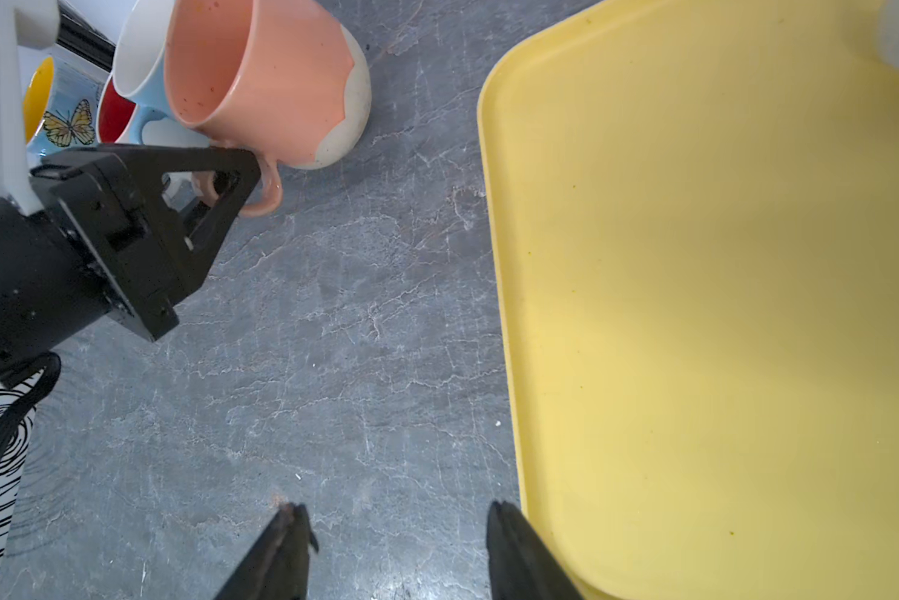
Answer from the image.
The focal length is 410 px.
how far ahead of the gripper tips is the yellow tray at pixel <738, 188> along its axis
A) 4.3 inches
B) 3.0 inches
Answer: A) 4.3 inches
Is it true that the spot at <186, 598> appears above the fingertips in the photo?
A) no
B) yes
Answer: A) no
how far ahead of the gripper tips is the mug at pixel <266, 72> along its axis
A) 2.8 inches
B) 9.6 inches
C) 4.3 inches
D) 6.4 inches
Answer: D) 6.4 inches
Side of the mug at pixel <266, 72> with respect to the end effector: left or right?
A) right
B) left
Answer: B) left
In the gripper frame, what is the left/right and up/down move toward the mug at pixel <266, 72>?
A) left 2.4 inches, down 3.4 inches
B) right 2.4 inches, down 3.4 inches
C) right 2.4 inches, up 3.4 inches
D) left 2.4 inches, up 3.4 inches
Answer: D) left 2.4 inches, up 3.4 inches
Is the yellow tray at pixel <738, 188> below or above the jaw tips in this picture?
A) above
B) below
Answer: A) above
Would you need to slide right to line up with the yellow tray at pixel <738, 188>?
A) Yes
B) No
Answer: A) Yes
